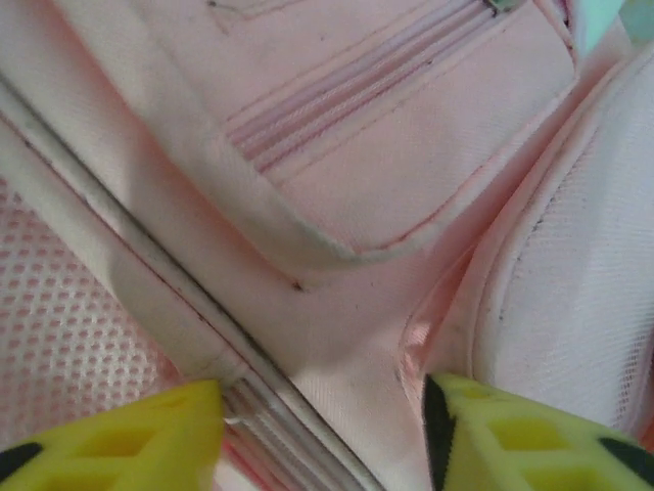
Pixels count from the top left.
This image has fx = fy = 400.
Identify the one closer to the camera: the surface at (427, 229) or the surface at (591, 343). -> surface at (427, 229)
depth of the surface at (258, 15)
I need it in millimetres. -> 80
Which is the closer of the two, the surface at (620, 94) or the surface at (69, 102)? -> surface at (69, 102)
